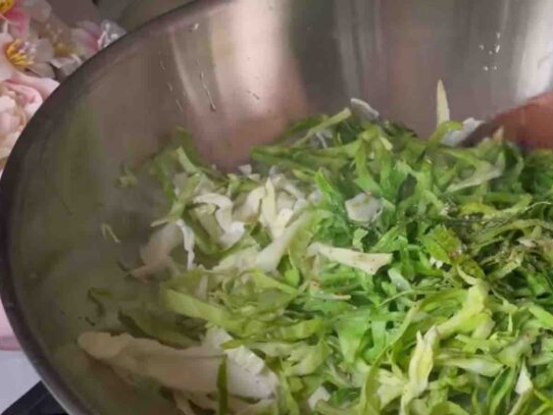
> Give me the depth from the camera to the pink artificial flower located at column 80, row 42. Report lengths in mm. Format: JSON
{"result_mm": 570}
